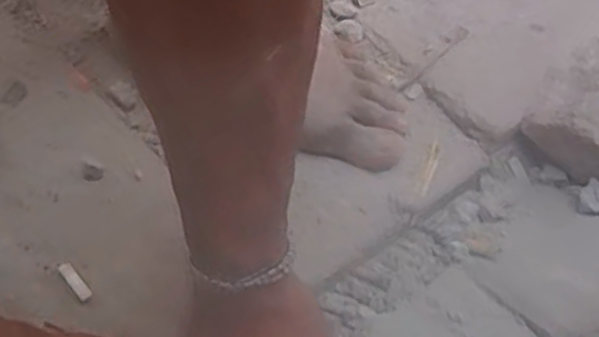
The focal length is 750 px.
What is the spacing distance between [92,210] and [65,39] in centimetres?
17.0

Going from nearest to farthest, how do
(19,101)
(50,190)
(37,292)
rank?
(37,292) < (50,190) < (19,101)

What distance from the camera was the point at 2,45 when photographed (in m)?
0.599

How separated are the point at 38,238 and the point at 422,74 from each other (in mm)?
310

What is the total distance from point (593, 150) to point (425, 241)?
12.9cm

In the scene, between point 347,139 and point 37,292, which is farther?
point 347,139

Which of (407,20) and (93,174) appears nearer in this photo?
(93,174)

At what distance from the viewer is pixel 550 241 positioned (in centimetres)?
52.4

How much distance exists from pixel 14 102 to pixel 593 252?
16.84 inches

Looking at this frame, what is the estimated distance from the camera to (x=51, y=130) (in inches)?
21.53

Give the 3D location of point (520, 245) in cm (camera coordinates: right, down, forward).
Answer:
(15.4, 5.4, 52.6)

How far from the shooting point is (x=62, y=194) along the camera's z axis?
1.677ft

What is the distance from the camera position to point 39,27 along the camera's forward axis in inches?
24.04

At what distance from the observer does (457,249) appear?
530mm

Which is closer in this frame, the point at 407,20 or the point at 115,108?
the point at 115,108

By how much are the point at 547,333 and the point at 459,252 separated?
0.082 metres

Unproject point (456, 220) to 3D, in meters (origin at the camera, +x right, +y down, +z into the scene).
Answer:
(0.111, 0.038, 0.536)

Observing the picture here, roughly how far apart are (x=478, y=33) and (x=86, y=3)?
0.319 meters

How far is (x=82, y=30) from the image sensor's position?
610 mm

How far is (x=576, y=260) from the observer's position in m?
0.508

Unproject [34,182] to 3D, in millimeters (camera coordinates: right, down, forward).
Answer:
(-184, 10, 517)

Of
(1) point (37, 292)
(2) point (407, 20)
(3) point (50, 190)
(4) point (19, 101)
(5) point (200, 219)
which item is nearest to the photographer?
(5) point (200, 219)

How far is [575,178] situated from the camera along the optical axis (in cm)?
55.2
